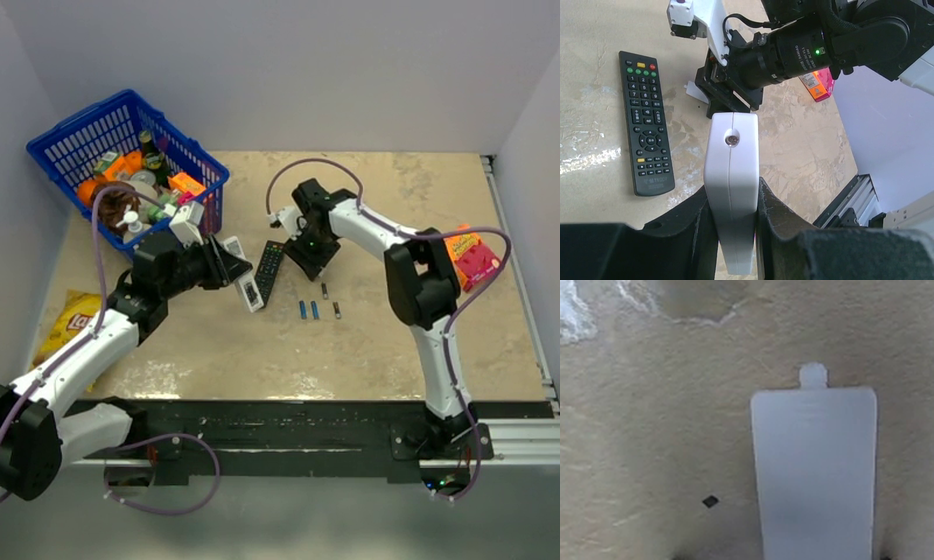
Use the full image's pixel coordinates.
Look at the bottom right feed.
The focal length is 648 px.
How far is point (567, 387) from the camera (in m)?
0.124
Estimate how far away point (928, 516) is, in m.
0.140
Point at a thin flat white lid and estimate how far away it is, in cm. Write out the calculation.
Location: (816, 501)
Endpoints: (758, 494), (876, 492)
Size in the image = √((876 - 758)² + (494 - 492)²) = 118 px
Actual size ≈ 2.5 cm
Depth = focal length × actual size / size in the image = 648 × 2.5 / 118 = 13.7 cm
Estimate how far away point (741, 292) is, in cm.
11.2
